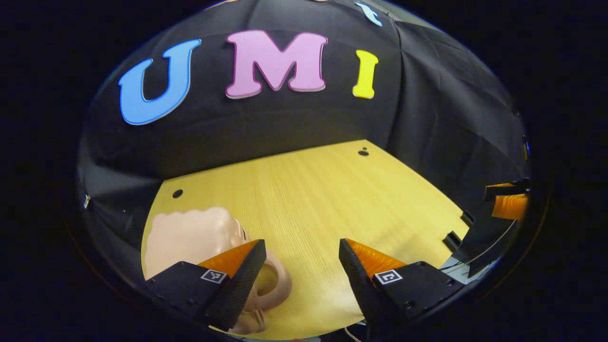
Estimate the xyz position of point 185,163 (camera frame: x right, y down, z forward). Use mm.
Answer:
(-456, -47, 440)

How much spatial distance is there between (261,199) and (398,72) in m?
0.908

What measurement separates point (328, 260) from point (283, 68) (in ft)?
1.932

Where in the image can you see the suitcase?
(199, 237)

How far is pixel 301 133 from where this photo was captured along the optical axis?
565mm

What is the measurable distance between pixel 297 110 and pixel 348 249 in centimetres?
51.7

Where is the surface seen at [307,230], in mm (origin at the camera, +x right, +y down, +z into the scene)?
(-1, 136, 310)

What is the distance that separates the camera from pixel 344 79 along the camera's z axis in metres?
0.476

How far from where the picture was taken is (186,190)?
15.52 inches

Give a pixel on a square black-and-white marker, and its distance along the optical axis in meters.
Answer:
[213,275], 0.055 meters

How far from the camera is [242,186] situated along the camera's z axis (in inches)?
16.70

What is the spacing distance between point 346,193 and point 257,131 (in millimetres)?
371

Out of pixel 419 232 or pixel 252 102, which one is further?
pixel 252 102

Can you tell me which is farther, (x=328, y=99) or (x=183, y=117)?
(x=328, y=99)

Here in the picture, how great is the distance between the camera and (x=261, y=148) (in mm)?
542

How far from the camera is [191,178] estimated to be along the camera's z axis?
1.456ft

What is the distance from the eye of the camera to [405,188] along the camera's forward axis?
1.377 feet

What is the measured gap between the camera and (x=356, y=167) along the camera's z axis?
50.8 cm

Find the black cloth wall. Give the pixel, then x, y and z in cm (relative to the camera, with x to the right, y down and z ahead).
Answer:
(285,128), at (-8.0, -18.6, 52.9)

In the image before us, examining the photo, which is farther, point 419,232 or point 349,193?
point 349,193
